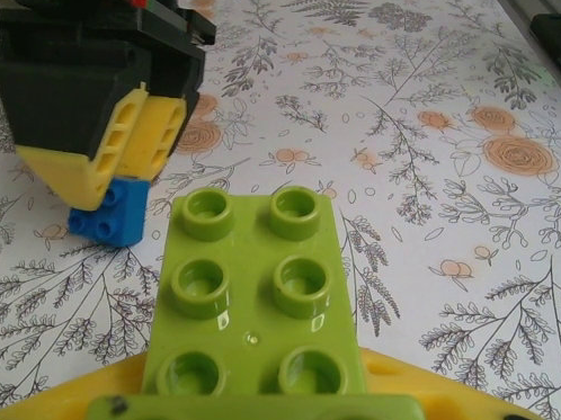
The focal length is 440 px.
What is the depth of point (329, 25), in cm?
41.5
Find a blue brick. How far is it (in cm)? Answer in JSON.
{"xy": [114, 224], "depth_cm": 20.6}
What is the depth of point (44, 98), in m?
0.170
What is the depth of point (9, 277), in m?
0.213
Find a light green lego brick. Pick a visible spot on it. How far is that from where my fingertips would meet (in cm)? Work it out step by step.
Where the fingertips would meet: pixel (253, 371), depth ~ 9.4 cm
Light green lego brick: pixel (252, 320), depth ~ 6.9 cm
Ahead = object depth - fingertip depth = 6.9 - 9.4 = -2.5 cm
Right of the fingertips ~ -0.1 cm
Down from the fingertips ~ -1.7 cm
Straight-line distance = sqrt(ahead**2 + right**2 + down**2) = sqrt((-2.5)**2 + (-0.1)**2 + (-1.7)**2) = 3.0 cm
